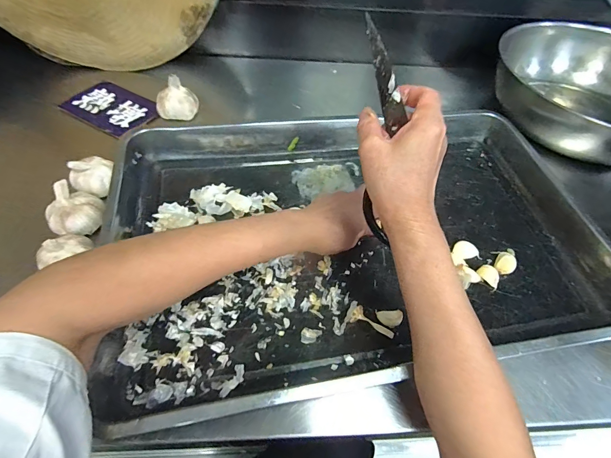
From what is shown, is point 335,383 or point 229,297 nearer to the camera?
point 335,383

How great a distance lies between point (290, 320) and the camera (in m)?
0.375

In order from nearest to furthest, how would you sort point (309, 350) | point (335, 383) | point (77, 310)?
point (77, 310) → point (335, 383) → point (309, 350)

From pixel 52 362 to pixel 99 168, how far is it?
0.310 m

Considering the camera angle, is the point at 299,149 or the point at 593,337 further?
the point at 299,149

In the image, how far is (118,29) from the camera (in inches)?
23.30

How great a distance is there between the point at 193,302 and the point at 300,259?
0.435 ft

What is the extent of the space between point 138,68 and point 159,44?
69mm

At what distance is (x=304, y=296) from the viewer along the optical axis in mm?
392

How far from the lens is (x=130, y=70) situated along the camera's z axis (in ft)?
2.096

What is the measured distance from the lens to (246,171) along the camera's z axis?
51.0cm

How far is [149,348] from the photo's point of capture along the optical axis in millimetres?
344

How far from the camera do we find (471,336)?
0.252 m

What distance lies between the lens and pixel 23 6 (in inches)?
21.74

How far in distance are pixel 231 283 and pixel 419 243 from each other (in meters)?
0.228

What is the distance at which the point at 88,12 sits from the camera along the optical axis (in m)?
0.572

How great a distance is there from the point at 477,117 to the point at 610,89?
288 millimetres

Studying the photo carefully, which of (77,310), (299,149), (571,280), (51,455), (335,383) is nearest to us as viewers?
(51,455)

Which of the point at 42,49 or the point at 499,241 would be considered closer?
the point at 499,241

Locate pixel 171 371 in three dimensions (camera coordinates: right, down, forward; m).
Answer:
(-0.131, 0.141, 0.332)

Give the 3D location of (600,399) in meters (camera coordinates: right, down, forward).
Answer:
(0.305, 0.177, 0.330)

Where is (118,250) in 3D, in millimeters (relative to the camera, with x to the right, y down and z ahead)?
(-147, 18, 274)

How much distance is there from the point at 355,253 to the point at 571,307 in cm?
26.1
